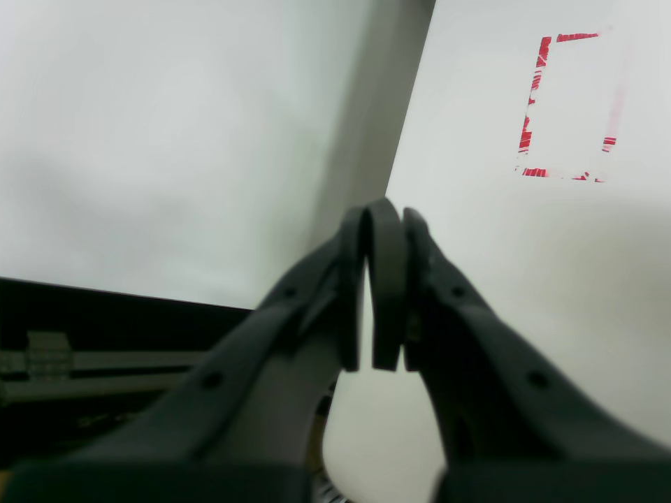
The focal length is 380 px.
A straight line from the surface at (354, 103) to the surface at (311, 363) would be 62 cm long.
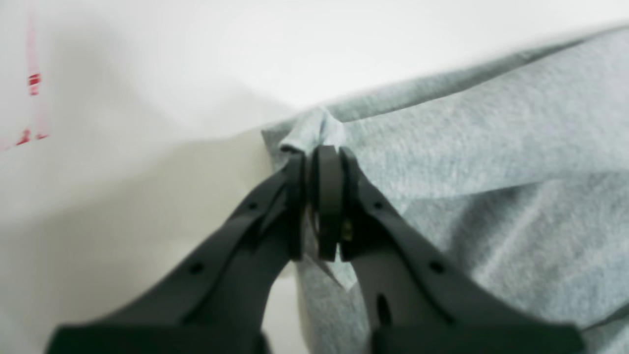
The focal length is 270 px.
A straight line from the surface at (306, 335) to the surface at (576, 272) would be 18 cm long.
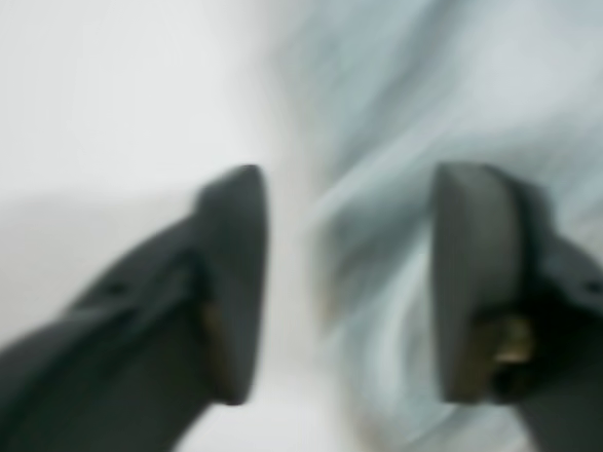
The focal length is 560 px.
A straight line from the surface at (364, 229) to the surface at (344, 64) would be 5 cm long.
